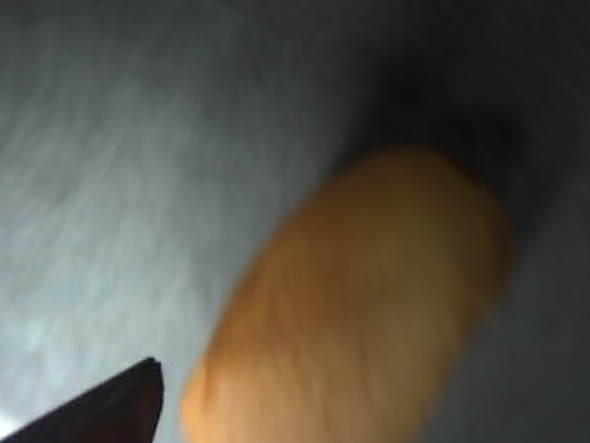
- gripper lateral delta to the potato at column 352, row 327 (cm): 0.7 to the left
